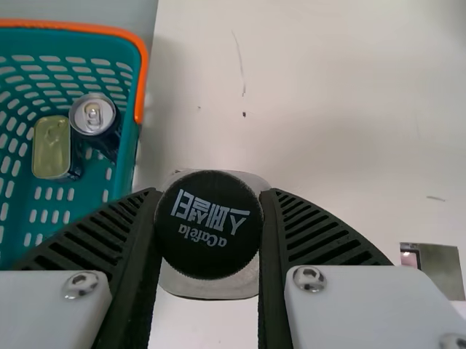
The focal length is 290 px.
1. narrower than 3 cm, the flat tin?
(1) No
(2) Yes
(1) No
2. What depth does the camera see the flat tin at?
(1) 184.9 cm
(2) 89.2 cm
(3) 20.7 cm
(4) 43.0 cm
(4) 43.0 cm
